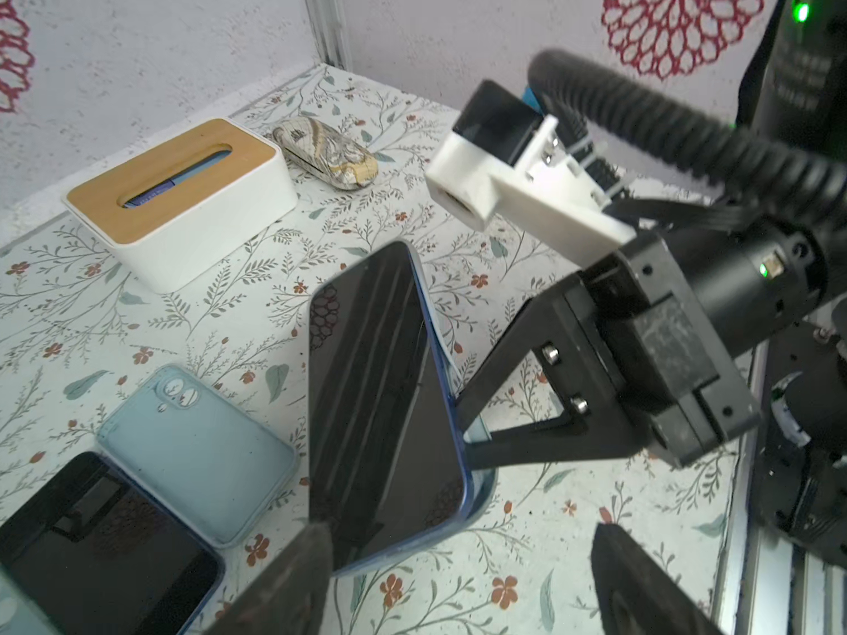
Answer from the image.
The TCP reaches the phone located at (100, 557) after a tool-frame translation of 23.9 cm left, 14.7 cm down and 9.3 cm forward.
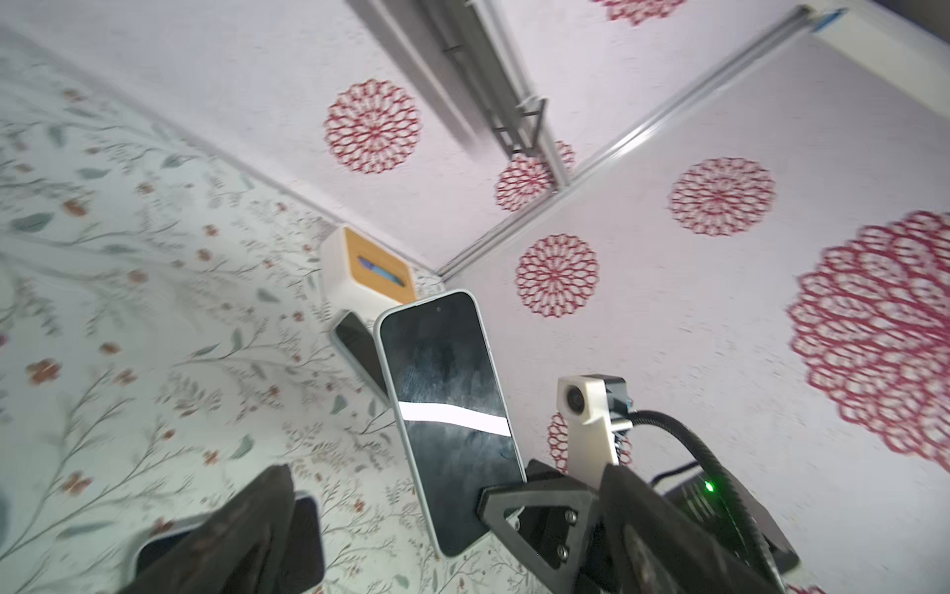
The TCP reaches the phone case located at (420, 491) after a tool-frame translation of 1.8 cm left, 9.1 cm down and 5.9 cm forward.
